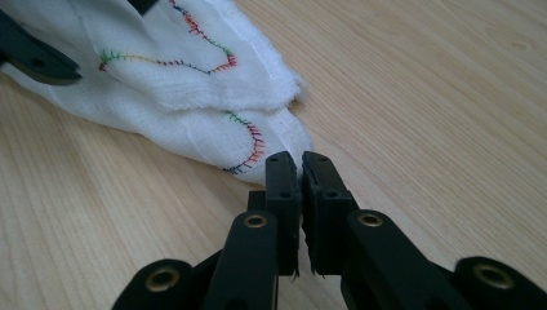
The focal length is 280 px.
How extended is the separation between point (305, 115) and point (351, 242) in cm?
9.1

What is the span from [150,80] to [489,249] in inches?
6.24

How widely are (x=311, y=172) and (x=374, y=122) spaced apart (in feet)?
0.259

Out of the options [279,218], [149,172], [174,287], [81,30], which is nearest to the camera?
[174,287]

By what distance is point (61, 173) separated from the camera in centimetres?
12.1

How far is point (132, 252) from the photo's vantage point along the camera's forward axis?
0.109 metres

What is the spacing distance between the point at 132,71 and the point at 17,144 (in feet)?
0.229

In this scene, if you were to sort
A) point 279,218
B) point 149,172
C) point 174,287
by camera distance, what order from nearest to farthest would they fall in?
1. point 174,287
2. point 279,218
3. point 149,172

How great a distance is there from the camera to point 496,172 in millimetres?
141

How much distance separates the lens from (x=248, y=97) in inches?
4.74

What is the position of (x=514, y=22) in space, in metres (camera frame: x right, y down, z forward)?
(0.175, -0.096, 0.202)

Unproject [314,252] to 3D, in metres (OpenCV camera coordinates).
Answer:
(0.011, 0.027, 0.077)

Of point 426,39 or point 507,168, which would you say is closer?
point 507,168

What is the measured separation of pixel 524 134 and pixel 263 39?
0.154 metres

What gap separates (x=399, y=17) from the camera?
193 mm

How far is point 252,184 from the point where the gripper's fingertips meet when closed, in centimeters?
2.1

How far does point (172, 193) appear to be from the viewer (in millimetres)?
122

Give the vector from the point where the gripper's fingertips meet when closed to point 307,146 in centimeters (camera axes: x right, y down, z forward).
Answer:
(0.6, -1.0, 0.6)

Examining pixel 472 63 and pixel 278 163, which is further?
pixel 472 63

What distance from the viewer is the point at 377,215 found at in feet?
0.229

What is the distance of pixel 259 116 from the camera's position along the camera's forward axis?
0.119 m

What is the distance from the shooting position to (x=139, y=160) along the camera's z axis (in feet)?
0.418

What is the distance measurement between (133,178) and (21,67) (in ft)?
0.193

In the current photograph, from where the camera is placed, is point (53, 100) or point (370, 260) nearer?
point (370, 260)

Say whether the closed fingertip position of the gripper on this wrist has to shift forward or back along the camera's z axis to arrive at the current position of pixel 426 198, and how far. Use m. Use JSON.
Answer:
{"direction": "forward", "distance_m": 0.019}

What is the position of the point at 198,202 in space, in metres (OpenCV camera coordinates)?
(-0.032, 0.020, 0.121)

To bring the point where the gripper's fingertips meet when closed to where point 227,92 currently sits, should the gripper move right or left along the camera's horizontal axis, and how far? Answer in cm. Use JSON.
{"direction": "left", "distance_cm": 2.8}
